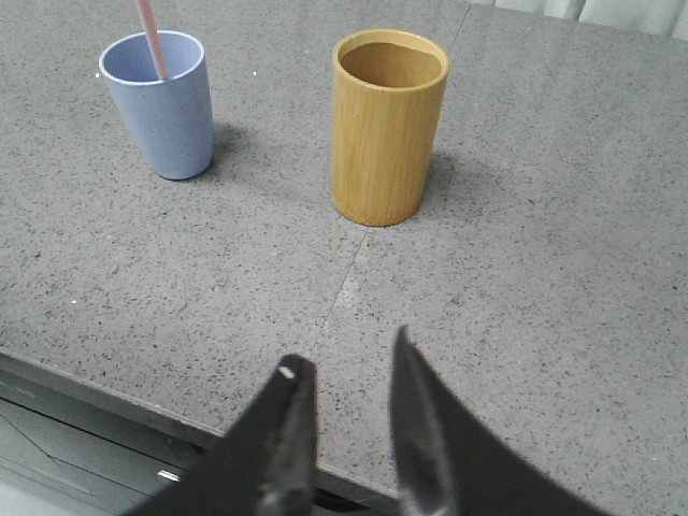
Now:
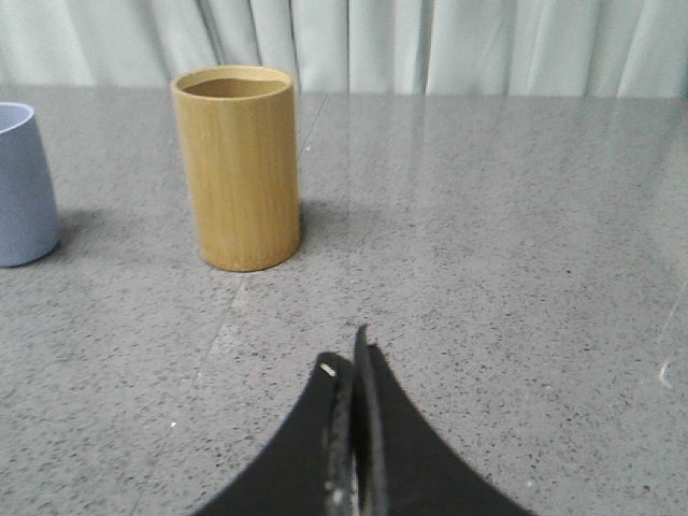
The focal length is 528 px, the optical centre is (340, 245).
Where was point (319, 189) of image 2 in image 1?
[446, 138]
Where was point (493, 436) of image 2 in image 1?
[560, 440]
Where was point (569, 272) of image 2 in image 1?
[675, 288]
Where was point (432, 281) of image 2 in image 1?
[538, 271]
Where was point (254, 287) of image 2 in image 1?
[375, 244]
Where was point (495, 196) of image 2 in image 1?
[624, 179]
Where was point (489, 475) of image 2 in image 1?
[548, 472]
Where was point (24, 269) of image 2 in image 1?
[184, 184]
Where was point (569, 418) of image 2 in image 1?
[629, 439]
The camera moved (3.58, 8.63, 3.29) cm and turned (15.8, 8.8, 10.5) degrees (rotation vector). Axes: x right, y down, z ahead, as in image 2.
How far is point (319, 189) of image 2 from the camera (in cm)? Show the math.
Match in image 1: (446, 138)
Lens distortion: small
Without the rotation = (446, 138) rotated by (-15.8, -8.8, -10.5) degrees = (355, 276)
Shift in y = 276 − 189 = 87 px
Pixels from centre = 276 − 245 = 31 px
Depth = (focal length × move down − pixels from centre × move ahead) / shift = (528 × 8.63 − 31 × 3.29) / 87 = (4556.64 − 101.99) / 87 = 4454.65 / 87 = 51.2 cm
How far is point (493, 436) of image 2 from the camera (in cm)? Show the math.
Match in image 1: (560, 440)
Lens distortion: small
Without the rotation = (560, 440) rotated by (-15.8, -8.8, -10.5) degrees = (541, 567)
Shift in y = 567 − 436 = 131 px
Pixels from centre = 567 − 245 = 322 px
Depth = (focal length × move down − pixels from centre × move ahead) / shift = (528 × 8.63 − 322 × 3.29) / 131 = (4556.64 − 1059.38) / 131 = 3497.26 / 131 = 26.7 cm
